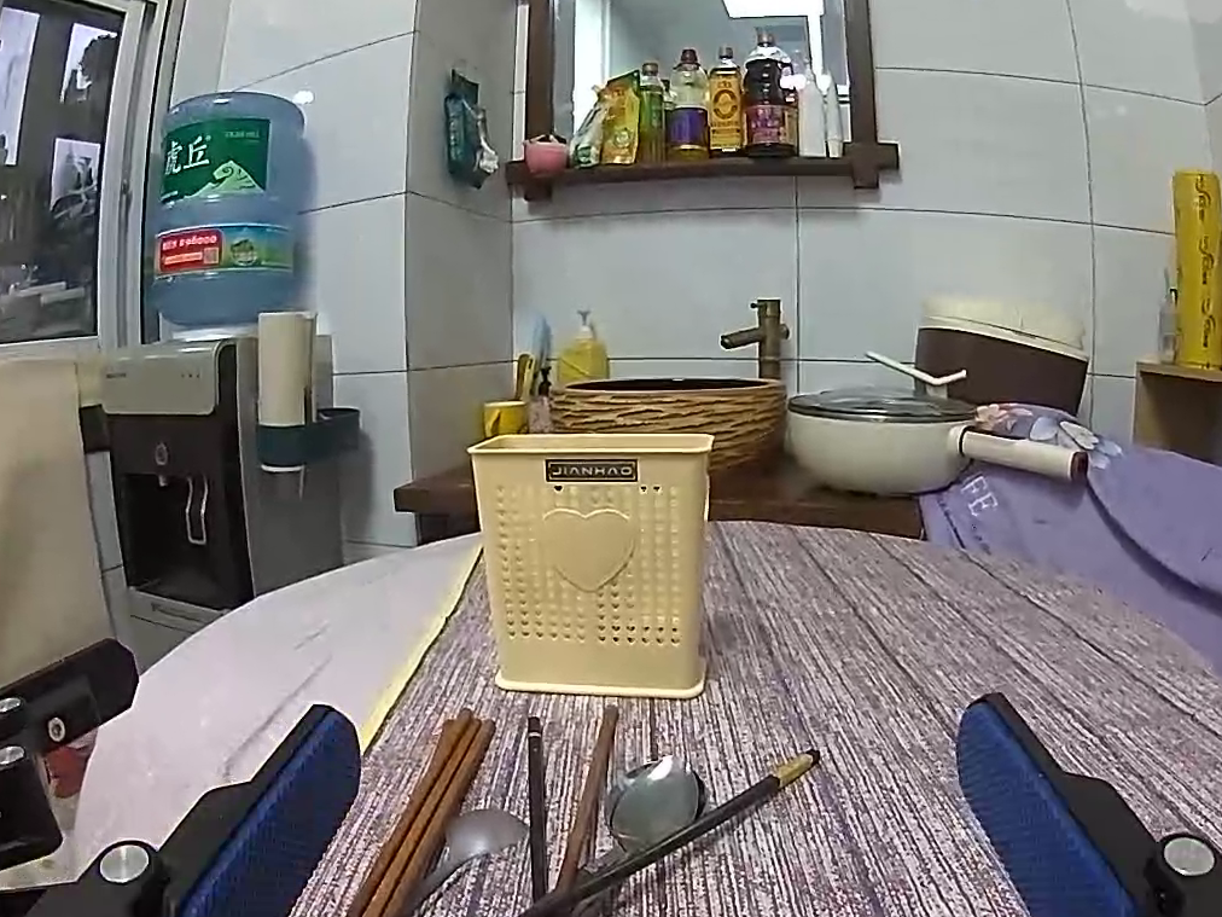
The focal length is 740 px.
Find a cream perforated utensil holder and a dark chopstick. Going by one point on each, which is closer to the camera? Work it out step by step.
Cream perforated utensil holder: at (592, 526), depth ≈ 43.0 cm
Dark chopstick: at (539, 766), depth ≈ 36.3 cm
Compare the depths: 36.3 < 43.0
Closer to the camera: dark chopstick
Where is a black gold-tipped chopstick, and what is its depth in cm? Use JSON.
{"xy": [799, 766], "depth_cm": 35.3}
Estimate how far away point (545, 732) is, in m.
0.404
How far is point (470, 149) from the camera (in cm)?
118.5
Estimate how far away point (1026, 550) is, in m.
0.857
